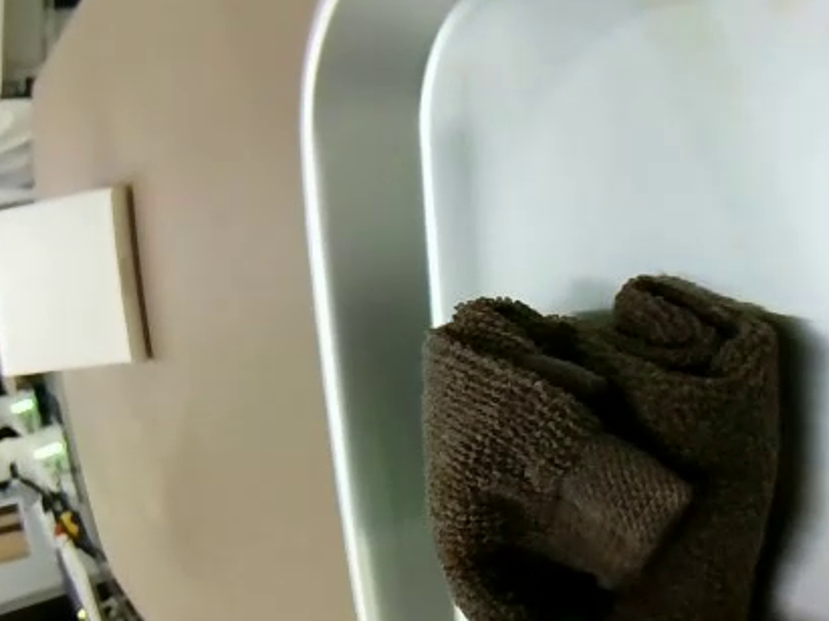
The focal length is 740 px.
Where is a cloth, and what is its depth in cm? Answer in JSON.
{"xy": [604, 452], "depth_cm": 11.2}
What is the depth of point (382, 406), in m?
0.189
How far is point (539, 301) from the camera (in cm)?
15.7
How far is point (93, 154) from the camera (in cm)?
45.3
